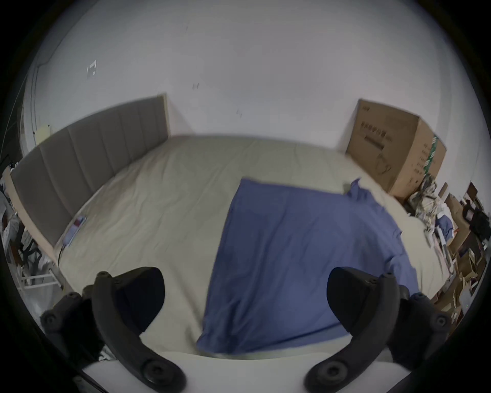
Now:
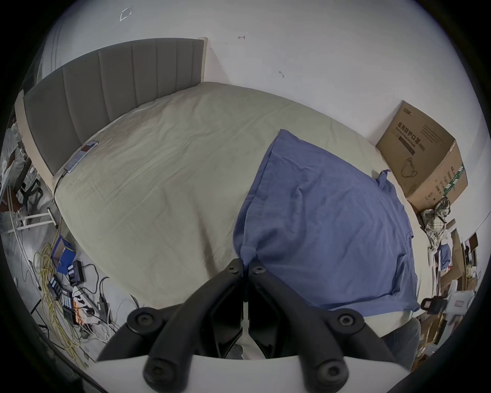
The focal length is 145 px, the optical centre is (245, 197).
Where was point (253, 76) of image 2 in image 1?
[214, 122]
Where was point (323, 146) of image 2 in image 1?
[287, 180]
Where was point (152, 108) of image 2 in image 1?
[126, 176]
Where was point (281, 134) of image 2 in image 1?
[243, 184]
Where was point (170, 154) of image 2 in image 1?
[148, 229]
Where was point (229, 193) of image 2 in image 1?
[200, 257]
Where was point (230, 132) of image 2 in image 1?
[196, 194]
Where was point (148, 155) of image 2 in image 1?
[131, 231]
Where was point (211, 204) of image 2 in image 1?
[187, 270]
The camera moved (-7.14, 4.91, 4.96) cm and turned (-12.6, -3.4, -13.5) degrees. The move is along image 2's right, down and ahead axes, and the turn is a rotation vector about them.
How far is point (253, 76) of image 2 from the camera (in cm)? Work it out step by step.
Same point in image 1: (214, 122)
Lens distortion: too large to triangulate
Depth ≈ 79.9 cm
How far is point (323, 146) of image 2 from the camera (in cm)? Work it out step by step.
Same point in image 1: (287, 180)
Lens distortion: too large to triangulate
Depth ≈ 46.9 cm
